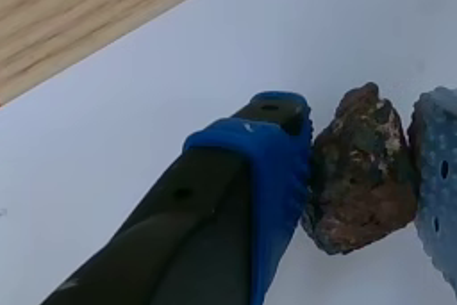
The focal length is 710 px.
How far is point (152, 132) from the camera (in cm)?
12.6
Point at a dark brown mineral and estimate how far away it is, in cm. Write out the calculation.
Location: (361, 173)
Opposite edges: (311, 169), (413, 169)
Size in pixels = 413 - 311 = 102 px
Physical size ≈ 2.0 cm
Distance from the camera = focal length × physical size / size in pixels = 710 × 2.0 / 102 = 13.9 cm
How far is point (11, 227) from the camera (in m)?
0.13
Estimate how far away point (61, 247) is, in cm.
12.7
